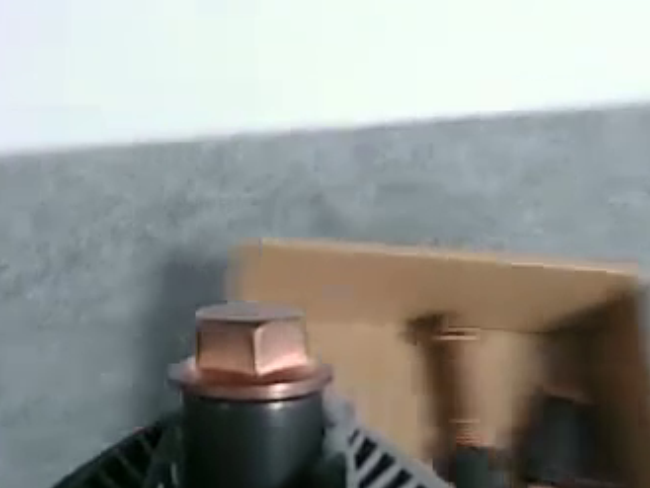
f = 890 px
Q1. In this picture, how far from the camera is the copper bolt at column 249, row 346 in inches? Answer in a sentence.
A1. The copper bolt at column 249, row 346 sits about 4.5 inches away.

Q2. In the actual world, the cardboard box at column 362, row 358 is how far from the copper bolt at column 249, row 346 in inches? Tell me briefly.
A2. Approximately 10.5 inches.

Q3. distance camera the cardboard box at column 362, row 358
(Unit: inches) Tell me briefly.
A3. Looks like 14.9 inches.

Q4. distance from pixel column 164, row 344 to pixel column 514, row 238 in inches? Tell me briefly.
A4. Approximately 6.7 inches.

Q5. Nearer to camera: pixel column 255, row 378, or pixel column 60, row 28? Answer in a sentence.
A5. Pixel column 255, row 378 is closest.

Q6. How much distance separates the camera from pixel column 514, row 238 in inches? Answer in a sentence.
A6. I'd say 16.6 inches.

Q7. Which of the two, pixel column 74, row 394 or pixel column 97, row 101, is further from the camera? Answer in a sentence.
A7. Pixel column 97, row 101 is further away.

